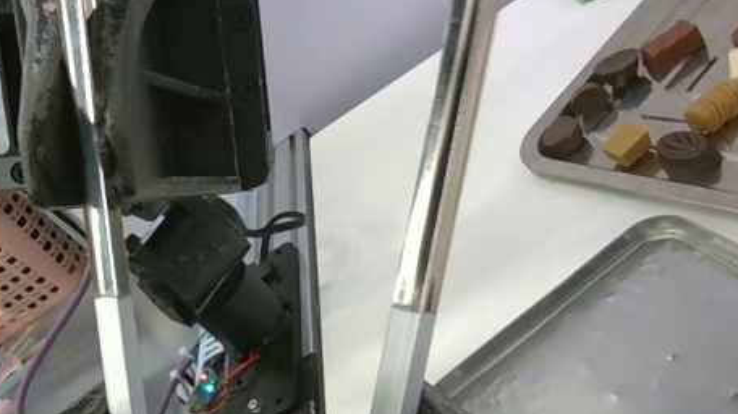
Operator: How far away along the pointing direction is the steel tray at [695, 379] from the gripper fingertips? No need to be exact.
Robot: Only counting the approach direction, the steel tray at [695, 379] is forward of the fingertip plane by 11 cm.
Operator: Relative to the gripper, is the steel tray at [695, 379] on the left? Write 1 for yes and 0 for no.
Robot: 0
